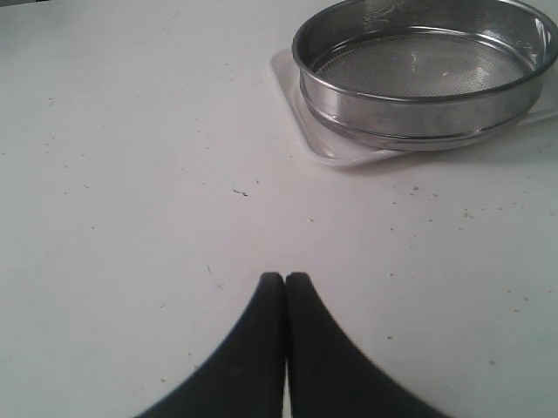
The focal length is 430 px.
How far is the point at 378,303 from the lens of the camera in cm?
24.8

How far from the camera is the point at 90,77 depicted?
1.582 ft

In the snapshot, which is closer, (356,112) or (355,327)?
(355,327)

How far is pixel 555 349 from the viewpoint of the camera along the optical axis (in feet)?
0.721

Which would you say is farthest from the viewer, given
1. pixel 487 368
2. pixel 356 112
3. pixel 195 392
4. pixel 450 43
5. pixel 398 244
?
pixel 450 43

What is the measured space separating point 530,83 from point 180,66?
342 millimetres

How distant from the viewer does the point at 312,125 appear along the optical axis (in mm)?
371

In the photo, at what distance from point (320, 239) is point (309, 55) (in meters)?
0.203

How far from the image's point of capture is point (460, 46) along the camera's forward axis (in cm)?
42.0

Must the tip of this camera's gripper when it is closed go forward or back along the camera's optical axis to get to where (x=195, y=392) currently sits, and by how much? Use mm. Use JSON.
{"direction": "back", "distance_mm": 55}

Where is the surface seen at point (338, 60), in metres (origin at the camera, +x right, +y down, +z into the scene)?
(0.062, -0.131, 0.437)

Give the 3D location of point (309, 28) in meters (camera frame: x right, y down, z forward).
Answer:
(0.029, -0.151, 0.404)

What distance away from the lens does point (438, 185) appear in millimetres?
313

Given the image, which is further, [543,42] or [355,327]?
[543,42]

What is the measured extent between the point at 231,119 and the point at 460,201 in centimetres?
21.0

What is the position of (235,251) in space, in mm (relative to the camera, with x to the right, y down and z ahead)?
(-28, 41, 286)

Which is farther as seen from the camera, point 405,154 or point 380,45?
point 380,45

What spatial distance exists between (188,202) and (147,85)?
19.2 cm

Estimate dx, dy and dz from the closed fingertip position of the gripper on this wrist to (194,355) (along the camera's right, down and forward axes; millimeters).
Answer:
(-47, 59, 117)

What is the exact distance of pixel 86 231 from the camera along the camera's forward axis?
314 millimetres

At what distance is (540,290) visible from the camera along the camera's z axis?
9.65 inches

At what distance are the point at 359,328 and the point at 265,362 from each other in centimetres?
17.7

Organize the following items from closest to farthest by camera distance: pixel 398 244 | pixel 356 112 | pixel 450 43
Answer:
pixel 398 244, pixel 356 112, pixel 450 43

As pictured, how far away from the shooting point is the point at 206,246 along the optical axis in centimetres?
29.2

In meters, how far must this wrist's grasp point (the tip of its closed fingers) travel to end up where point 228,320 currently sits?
0.140

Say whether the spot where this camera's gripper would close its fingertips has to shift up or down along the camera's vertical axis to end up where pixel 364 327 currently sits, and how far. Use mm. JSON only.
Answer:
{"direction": "down", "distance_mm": 44}

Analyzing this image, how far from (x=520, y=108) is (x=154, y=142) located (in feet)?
0.958
